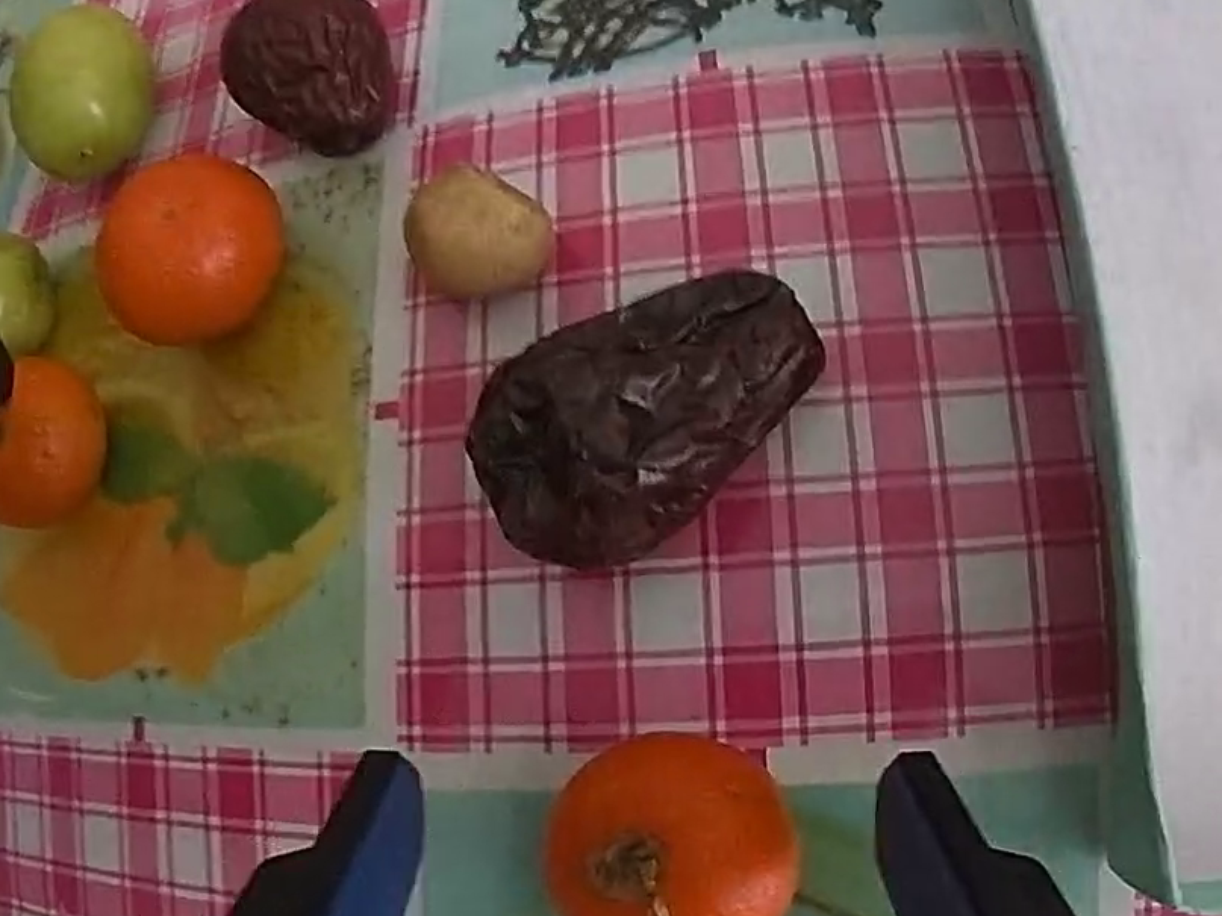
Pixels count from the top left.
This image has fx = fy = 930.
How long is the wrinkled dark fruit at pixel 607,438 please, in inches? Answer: 2.1 inches
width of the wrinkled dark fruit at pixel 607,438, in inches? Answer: 1.3 inches
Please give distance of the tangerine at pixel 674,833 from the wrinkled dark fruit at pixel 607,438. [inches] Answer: 2.1 inches
